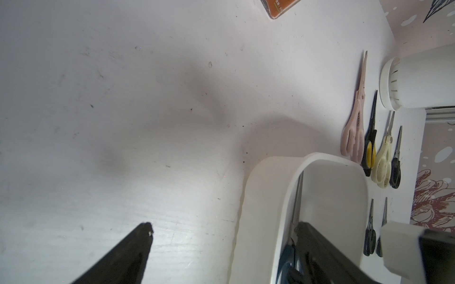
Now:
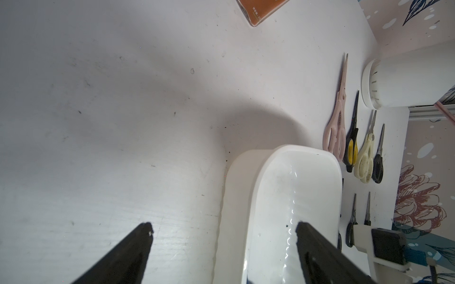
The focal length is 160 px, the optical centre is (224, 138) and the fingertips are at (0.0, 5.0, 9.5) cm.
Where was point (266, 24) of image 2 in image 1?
[286, 17]
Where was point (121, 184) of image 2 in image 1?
[134, 185]
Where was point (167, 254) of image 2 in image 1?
[181, 262]
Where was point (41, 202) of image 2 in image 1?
[48, 204]
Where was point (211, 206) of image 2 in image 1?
[226, 210]
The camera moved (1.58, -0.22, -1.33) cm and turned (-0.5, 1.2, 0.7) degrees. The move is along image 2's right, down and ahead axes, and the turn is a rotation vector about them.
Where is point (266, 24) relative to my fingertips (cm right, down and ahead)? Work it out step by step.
Match in image 1: (286, 17)
Lens distortion: small
Without the rotation = (286, 17) rotated by (0.5, -1.2, -0.7) degrees = (281, 15)
Shift in x = 281 − 266 = 15 px
Pixels from centre = 281 − 224 = 57 px
Depth = (focal length × move right − pixels from centre × move ahead) / shift = (160 × 1.58 − 57 × (-1.33)) / 15 = (252.8 − (-75.81)) / 15 = 328.61 / 15 = 21.9 cm
Right of the camera ≈ 5.8 cm
Down from the camera ≈ -14.7 cm
From the fingertips = (right, down, depth) − fingertips = (5.8, -14.7, 21.9) − (0.0, 5.0, 9.5) = (5.8, -19.7, 12.4) cm
Between the fingers? no
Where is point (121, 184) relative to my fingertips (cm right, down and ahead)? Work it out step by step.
Match in image 1: (134, 185)
Lens distortion: small
Without the rotation = (134, 185) rotated by (0.5, -1.2, -0.7) degrees = (130, 185)
Shift in x = 130 − 121 = 9 px, too small to triangulate
Estimated depth ≈ 14.2 cm
Right of the camera ≈ -9.1 cm
Down from the camera ≈ 3.8 cm
From the fingertips = (right, down, depth) − fingertips = (-9.1, 3.8, 14.2) − (0.0, 5.0, 9.5) = (-9.1, -1.2, 4.7) cm
Between the fingers? no
